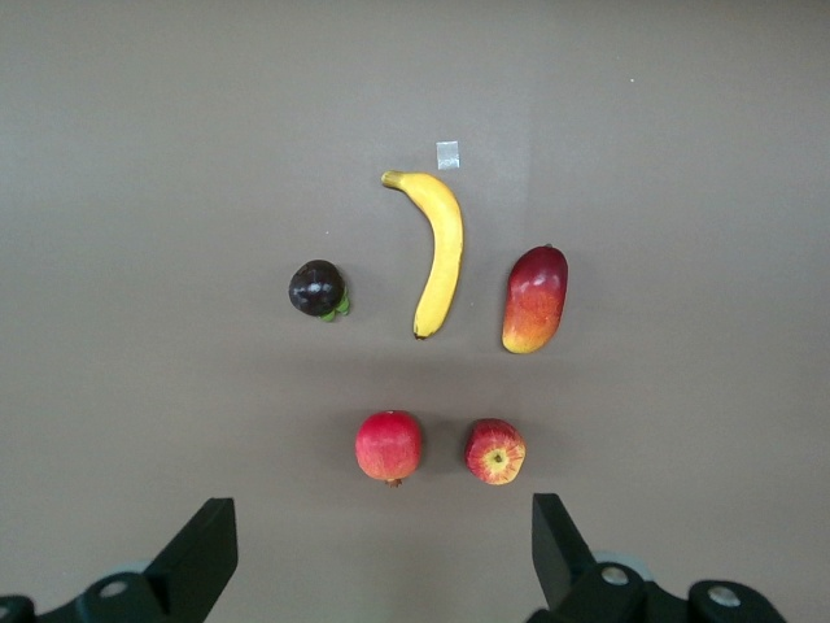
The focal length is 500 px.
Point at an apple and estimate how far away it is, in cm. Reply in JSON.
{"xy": [494, 453], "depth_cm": 55.8}
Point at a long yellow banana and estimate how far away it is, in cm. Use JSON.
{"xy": [424, 188], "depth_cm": 54.2}
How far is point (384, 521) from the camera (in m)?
0.637
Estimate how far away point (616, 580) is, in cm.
10.2
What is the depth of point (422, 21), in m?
0.543
